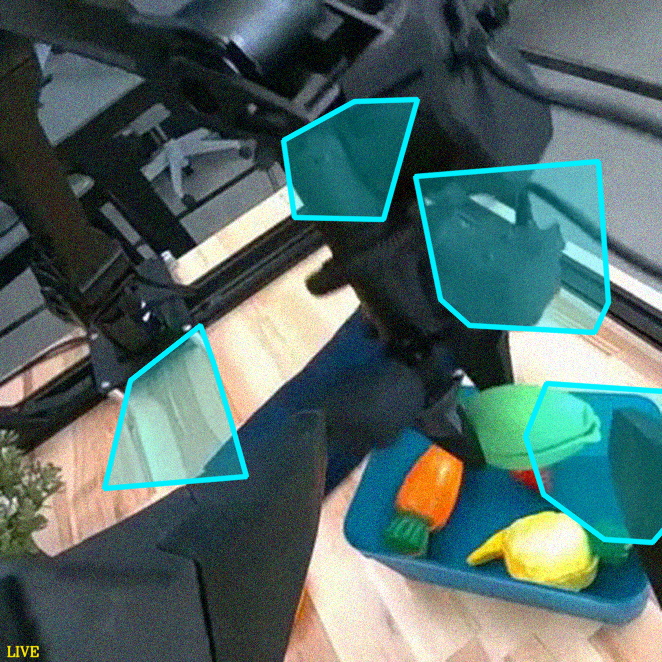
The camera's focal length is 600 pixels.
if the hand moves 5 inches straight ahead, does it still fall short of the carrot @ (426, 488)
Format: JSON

{"answer": true}

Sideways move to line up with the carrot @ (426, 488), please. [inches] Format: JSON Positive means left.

{"left_in": 0.2}

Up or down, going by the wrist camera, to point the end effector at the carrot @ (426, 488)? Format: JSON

{"answer": "down"}

